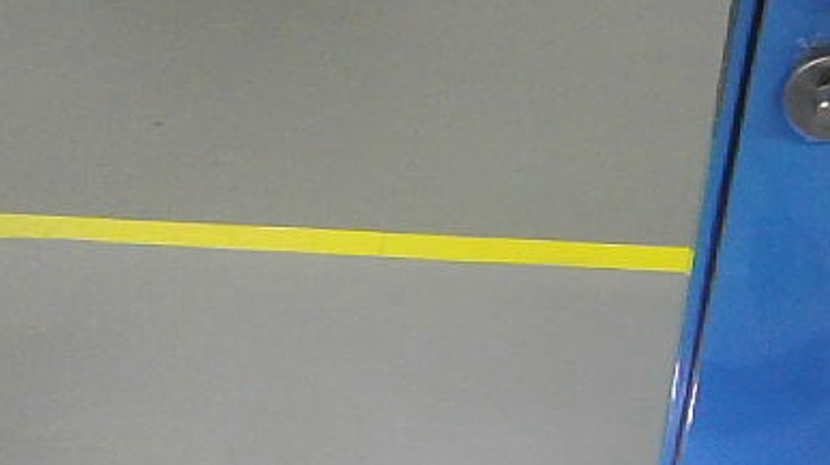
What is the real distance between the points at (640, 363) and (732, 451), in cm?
80.7
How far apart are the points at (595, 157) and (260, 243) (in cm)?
60.2
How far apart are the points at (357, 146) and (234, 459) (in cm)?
66.2
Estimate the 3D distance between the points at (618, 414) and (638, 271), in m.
0.291
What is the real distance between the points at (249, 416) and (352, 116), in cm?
66.2
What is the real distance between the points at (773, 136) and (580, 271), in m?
1.168
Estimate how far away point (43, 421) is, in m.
1.568
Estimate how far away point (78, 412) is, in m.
1.569
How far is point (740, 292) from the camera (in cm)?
64.5
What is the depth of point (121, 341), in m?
1.642
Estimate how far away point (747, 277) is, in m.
0.635
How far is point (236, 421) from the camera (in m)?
1.550
